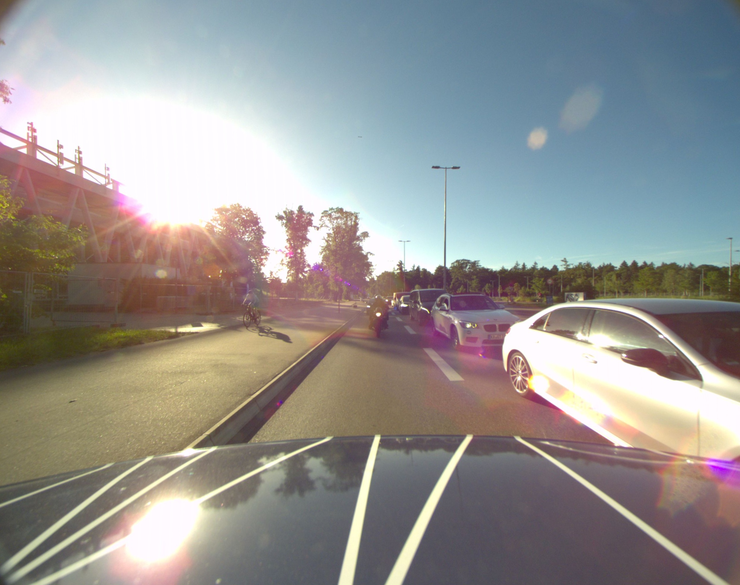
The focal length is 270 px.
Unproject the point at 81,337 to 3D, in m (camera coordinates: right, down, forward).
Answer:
(-9.05, 1.41, 8.83)

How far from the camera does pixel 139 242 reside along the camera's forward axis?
76.2 meters

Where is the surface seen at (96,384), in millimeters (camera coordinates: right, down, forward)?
(-4716, 1583, 4827)

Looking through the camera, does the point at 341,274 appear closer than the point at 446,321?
No

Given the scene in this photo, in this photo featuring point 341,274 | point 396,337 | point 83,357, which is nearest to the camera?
point 83,357

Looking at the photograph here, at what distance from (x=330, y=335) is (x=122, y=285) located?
22413 mm

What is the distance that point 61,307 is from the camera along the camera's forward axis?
2289 centimetres

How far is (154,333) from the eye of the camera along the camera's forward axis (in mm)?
10342

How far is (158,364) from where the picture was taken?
6.18 meters

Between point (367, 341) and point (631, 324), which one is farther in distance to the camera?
point (367, 341)

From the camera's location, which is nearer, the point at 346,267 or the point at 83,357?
the point at 83,357

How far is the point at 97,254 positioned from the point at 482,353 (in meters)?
74.6

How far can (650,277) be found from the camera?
43.8m

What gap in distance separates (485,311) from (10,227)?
15874 millimetres

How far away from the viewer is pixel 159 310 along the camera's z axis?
2091 centimetres

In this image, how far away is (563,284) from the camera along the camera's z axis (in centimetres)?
3813

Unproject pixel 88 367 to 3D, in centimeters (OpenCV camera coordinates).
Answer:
(-594, 158, 591)

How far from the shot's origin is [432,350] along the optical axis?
7.93 meters

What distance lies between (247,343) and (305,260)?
49.9 m

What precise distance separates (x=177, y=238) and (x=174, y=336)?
83141 mm

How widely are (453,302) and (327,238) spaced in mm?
67101

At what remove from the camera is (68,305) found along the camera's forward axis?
901 inches

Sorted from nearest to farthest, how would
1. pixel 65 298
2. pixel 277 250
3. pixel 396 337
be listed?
1. pixel 396 337
2. pixel 65 298
3. pixel 277 250
